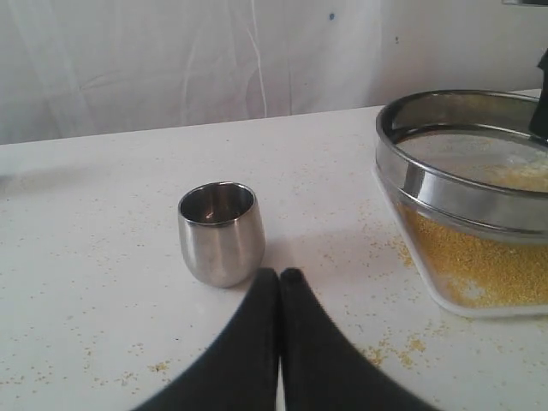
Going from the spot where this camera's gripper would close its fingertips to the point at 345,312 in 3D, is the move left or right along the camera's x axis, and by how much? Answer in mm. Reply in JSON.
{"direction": "right", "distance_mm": 57}

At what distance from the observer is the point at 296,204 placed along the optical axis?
0.49 metres

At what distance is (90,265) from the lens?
1.364ft

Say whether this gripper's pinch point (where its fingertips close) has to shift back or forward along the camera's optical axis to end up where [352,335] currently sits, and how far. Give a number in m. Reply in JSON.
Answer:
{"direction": "forward", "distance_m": 0.205}

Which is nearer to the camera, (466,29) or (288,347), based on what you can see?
(288,347)

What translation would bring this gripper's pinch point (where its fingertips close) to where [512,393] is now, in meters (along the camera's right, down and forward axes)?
(0.155, 0.103, 0.158)

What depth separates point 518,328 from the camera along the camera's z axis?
322mm

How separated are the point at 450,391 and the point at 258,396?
271 millimetres

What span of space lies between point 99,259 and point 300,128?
0.38m

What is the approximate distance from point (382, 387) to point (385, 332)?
11.07 inches

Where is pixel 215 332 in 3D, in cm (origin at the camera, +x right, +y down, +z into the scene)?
(-4.5, 11.5, 33.3)

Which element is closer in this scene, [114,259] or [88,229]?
[114,259]

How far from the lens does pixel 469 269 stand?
38.0 centimetres

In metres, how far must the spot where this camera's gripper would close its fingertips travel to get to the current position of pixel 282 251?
0.30

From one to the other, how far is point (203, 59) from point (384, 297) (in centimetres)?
55.7

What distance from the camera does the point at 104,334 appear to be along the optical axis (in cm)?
34.0

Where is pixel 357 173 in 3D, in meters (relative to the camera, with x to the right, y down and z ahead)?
(0.109, -0.017, 0.543)

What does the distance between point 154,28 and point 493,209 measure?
612mm

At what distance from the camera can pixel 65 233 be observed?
46.5 cm

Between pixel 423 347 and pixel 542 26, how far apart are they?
0.71m

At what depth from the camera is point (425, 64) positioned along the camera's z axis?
78.4 centimetres

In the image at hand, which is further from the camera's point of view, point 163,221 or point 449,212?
point 163,221

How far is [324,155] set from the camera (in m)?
0.59

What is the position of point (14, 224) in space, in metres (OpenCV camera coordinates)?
(-0.294, 0.044, 0.486)

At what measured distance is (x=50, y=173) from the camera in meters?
0.60

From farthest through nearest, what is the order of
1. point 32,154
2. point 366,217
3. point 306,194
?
point 32,154 > point 306,194 > point 366,217

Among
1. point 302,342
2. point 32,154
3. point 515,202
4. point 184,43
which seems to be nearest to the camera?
point 302,342
